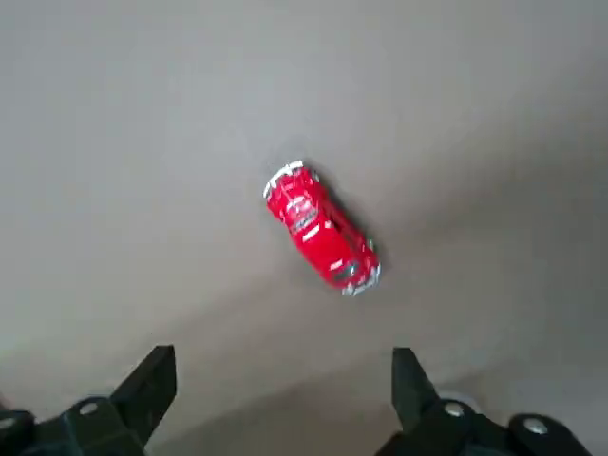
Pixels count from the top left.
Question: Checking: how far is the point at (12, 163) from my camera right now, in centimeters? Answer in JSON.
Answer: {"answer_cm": 36.4}

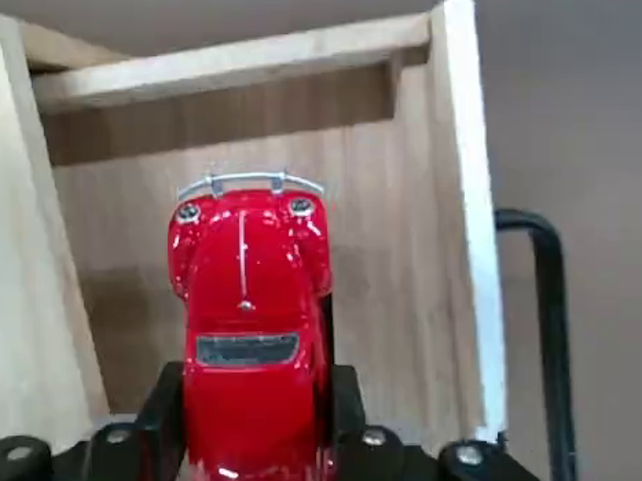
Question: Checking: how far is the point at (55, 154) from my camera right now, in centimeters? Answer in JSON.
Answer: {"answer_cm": 23.3}

